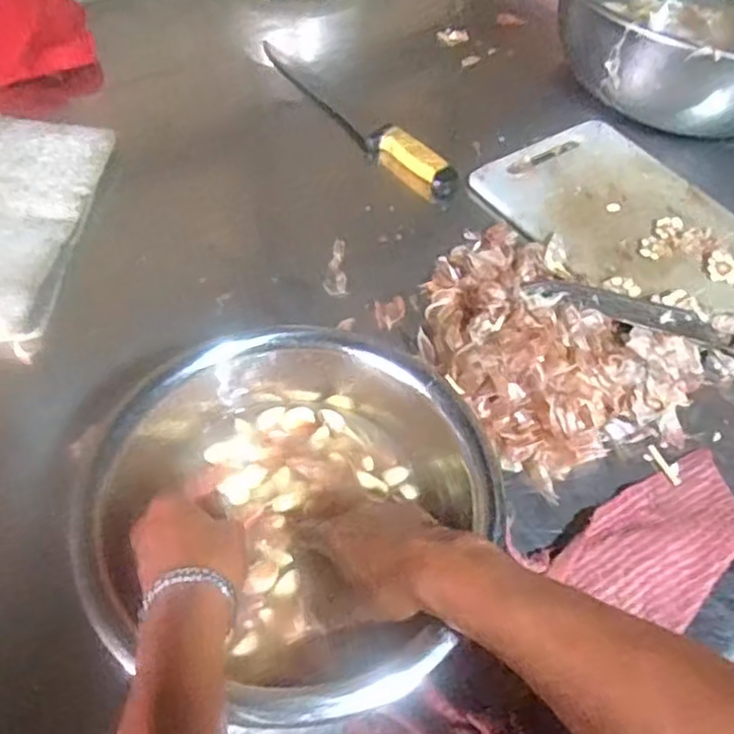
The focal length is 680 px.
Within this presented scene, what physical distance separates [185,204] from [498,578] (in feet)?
1.889

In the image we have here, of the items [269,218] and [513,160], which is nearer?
[269,218]

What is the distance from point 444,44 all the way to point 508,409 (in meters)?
0.697

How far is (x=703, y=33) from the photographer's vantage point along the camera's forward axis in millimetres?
1014

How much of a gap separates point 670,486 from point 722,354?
0.169 m

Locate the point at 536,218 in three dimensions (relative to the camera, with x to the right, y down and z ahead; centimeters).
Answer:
(20.0, -17.5, 80.9)

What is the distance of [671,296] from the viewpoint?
0.728 metres

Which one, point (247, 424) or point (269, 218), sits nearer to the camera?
point (247, 424)

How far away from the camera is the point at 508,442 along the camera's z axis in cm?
62.3

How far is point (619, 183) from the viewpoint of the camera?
0.841 metres

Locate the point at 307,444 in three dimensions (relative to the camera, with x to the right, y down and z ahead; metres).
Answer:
(-0.051, 0.066, 0.579)

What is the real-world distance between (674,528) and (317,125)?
2.071 ft

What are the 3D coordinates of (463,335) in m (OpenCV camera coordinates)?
(0.093, -0.030, 0.661)

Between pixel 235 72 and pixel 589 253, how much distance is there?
0.545 m

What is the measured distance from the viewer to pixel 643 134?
908 millimetres

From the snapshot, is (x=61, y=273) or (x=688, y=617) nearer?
(x=688, y=617)

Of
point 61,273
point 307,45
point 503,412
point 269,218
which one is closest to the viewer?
point 503,412

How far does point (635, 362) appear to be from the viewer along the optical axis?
66.0 centimetres

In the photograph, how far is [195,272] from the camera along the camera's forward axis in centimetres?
73.2

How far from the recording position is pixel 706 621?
54.5 cm

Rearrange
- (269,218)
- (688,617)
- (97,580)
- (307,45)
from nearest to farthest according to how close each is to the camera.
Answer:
(97,580), (688,617), (269,218), (307,45)

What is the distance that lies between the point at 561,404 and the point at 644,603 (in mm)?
176

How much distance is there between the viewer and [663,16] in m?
1.022
